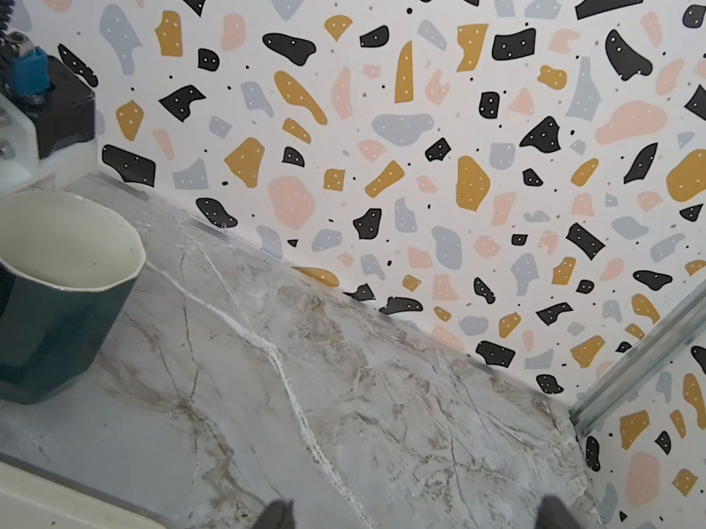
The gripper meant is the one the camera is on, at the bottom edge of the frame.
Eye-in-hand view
Counting only the direction the gripper points, the green mug at pixel (58, 252) is ahead of the jaw tips by 22.2 cm.
The left/right gap between the gripper fingers and the green mug at pixel (58, 252) measures 22.7 cm to the left.
